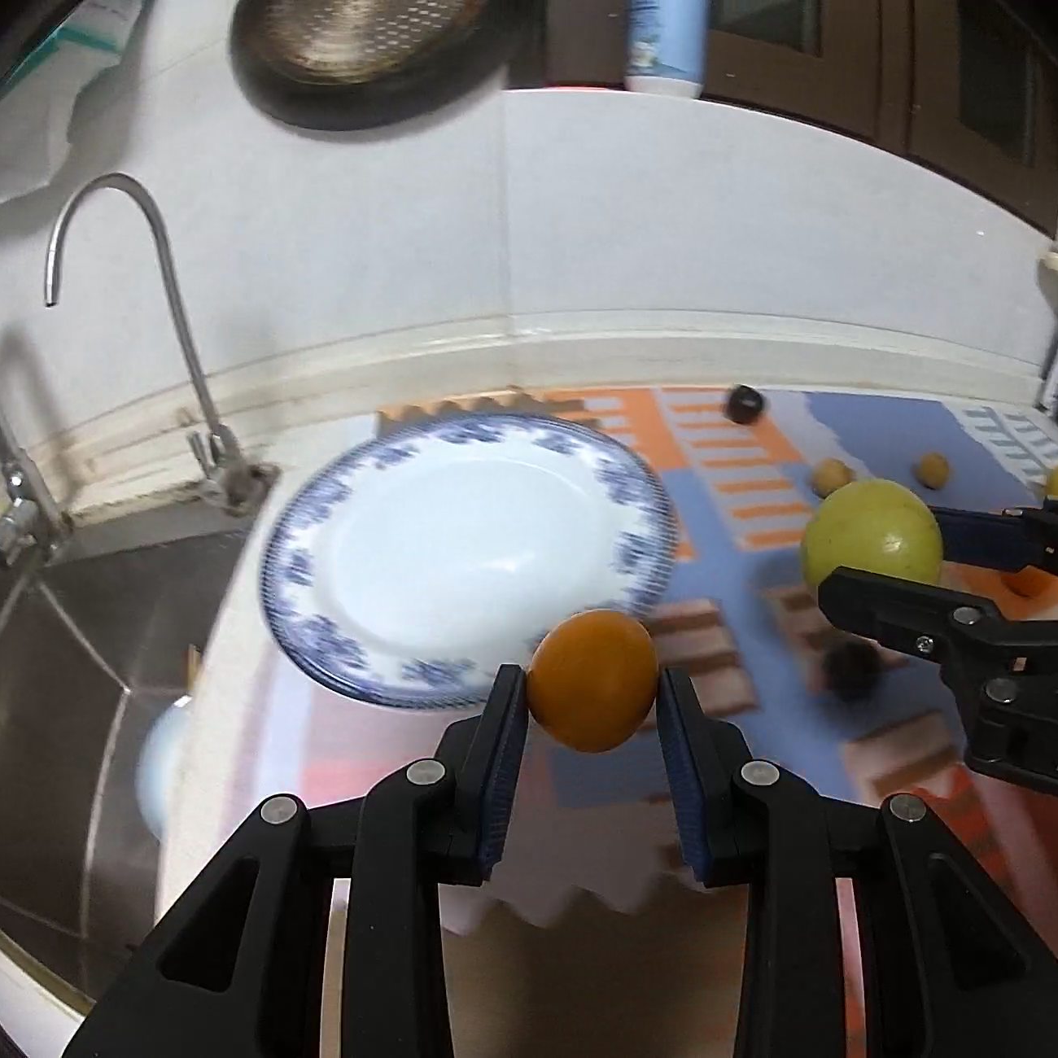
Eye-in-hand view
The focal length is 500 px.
For someone opposite the camera, to bring the green fruit near 875,526 closer to the small orange near 590,684, should I say move it to your left or right? Answer in JSON. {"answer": "right"}
Would pushing the green fruit near 875,526 away from the small orange near 590,684 send it rightward in this image? Answer in JSON. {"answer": "yes"}
